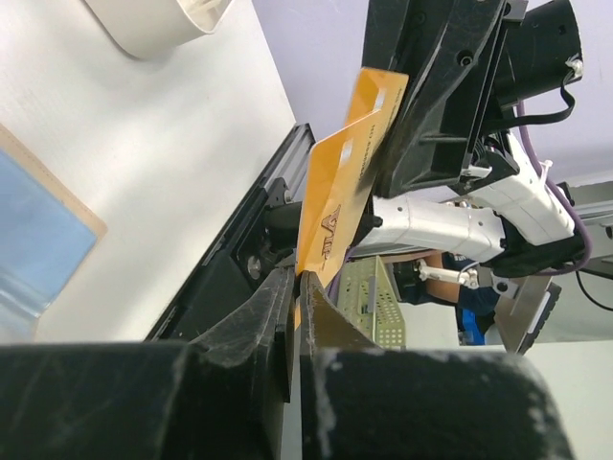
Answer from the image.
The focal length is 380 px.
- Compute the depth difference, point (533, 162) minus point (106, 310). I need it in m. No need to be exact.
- 0.11 meters
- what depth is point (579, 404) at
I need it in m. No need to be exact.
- 1.73 meters
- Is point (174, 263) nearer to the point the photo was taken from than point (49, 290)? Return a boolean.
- false
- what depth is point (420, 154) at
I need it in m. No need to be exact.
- 0.19 meters
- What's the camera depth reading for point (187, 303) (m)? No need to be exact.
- 0.36 meters
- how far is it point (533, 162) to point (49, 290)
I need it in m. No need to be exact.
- 0.43 meters
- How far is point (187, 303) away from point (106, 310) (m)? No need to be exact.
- 0.09 meters
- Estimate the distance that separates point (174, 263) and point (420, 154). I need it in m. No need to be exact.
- 0.25 meters
